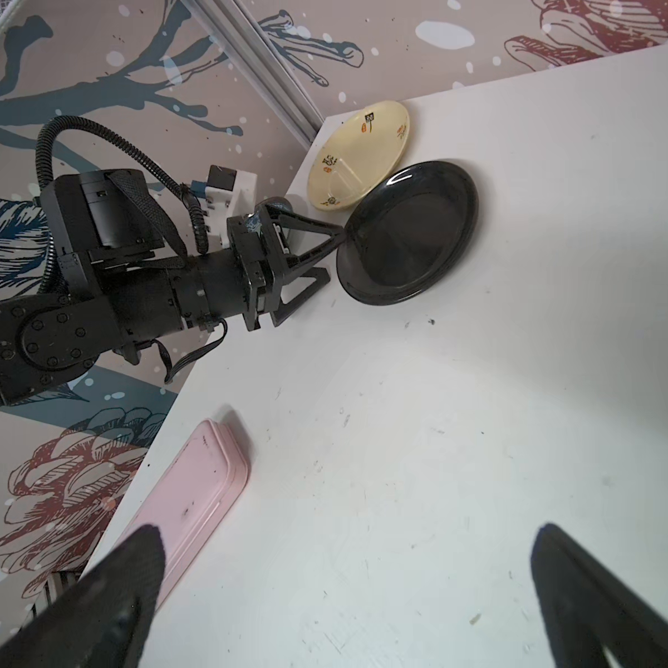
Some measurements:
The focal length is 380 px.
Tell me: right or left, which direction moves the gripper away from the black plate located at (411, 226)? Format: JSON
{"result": "left"}
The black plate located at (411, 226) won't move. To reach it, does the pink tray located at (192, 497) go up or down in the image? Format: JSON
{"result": "up"}
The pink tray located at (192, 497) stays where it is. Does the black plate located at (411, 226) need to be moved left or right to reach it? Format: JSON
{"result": "left"}
